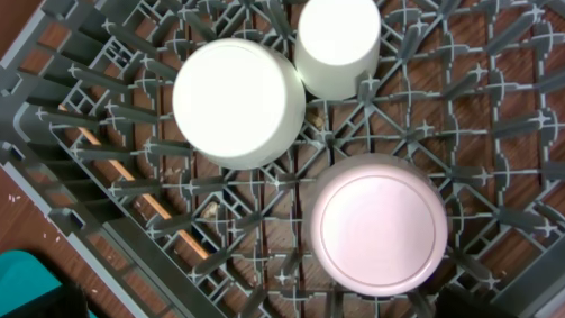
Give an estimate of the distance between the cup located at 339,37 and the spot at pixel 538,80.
I get 20.2 cm.
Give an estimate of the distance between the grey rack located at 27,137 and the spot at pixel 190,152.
I get 17.8 cm.
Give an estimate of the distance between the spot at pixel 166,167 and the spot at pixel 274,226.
I get 13.6 cm.
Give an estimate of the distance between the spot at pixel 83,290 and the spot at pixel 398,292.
I get 36.0 cm.
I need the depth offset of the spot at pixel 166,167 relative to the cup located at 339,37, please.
Depth difference is 13.5 cm.
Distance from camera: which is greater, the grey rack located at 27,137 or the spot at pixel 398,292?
My answer is the grey rack located at 27,137.
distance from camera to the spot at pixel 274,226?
I'd say 37.8 cm.
